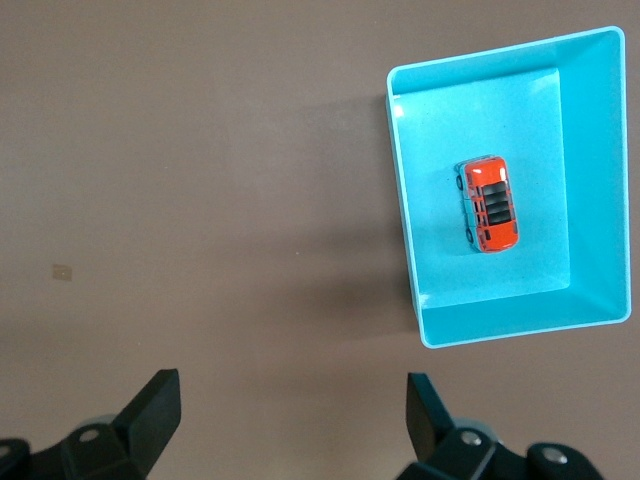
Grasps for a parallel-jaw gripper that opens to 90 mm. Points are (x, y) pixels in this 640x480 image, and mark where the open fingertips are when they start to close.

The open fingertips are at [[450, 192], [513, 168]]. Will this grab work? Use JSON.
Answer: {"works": true}

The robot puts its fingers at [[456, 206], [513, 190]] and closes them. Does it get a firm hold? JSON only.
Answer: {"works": true}

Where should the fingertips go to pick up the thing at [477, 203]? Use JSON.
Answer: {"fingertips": [[455, 214], [517, 199]]}

